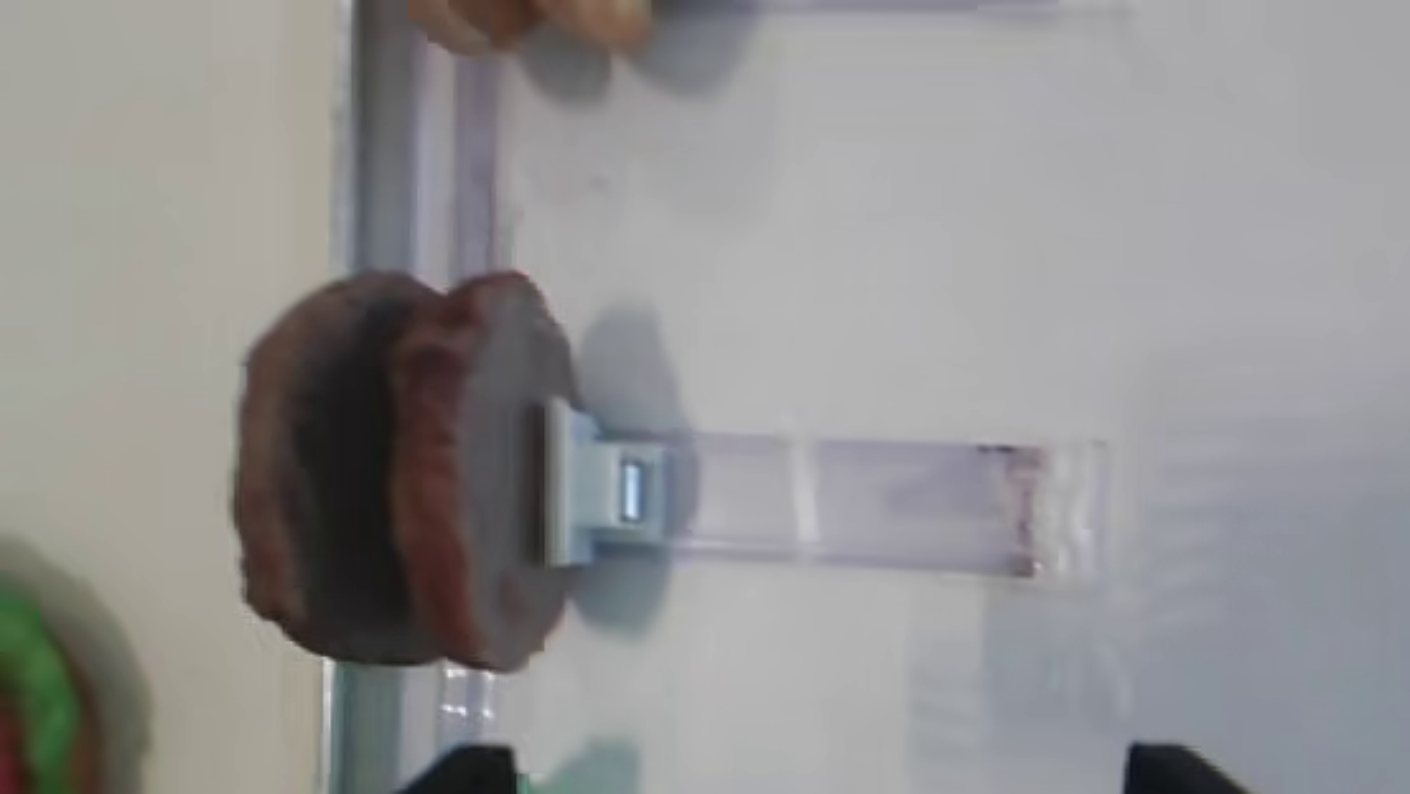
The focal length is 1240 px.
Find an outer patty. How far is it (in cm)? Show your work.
Location: (324, 573)
Edge pixels: (335, 283), (337, 658)
Apparent size = sqrt((337 - 335)^2 + (658 - 283)^2) = 375 px
Actual size ≈ 8.1 cm
Depth = focal length * actual size / apparent size = 1240 * 8.1 / 375 = 26.8 cm
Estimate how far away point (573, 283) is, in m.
0.34
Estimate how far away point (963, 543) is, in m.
0.33
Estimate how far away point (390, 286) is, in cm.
28.4
